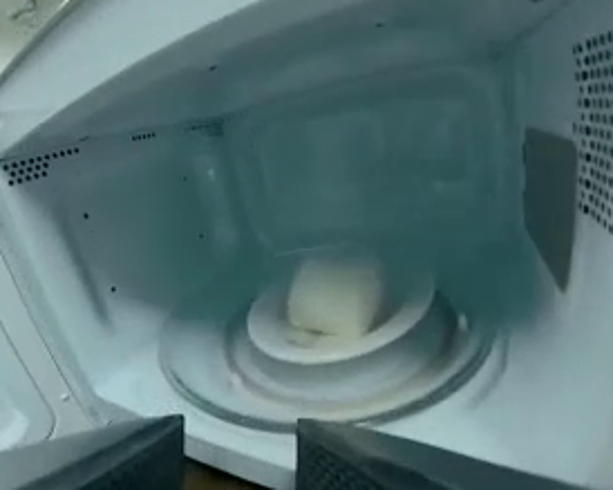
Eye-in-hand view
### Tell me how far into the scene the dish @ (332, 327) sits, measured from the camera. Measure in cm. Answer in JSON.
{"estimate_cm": 21.4}

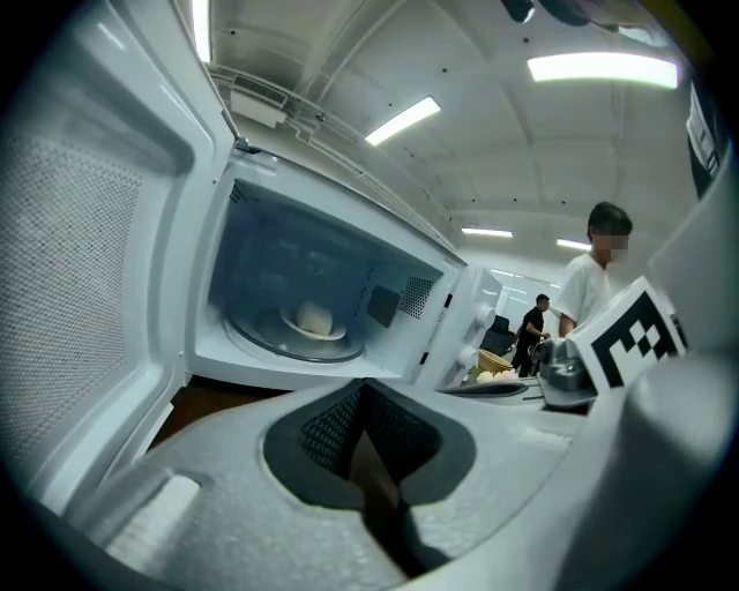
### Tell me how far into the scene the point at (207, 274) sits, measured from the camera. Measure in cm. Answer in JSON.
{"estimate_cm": 13.2}

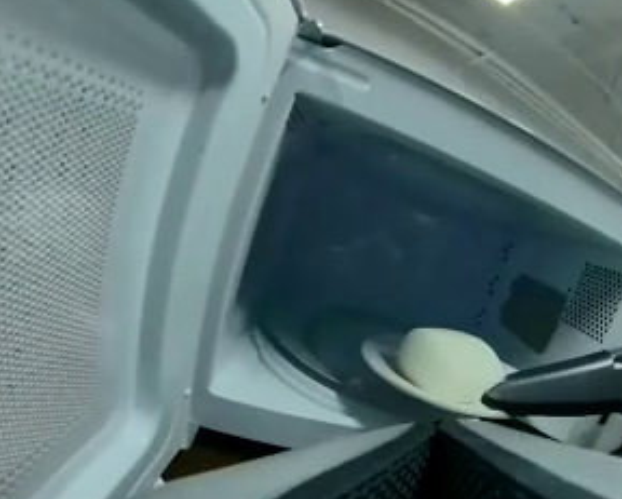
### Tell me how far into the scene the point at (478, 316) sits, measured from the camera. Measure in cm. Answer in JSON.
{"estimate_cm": 42.2}

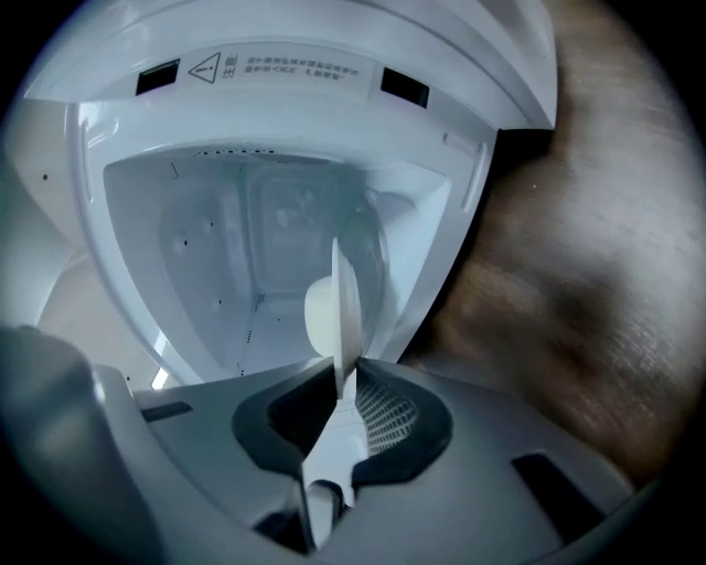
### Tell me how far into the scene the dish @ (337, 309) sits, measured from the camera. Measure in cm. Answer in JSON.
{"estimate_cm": 10.1}

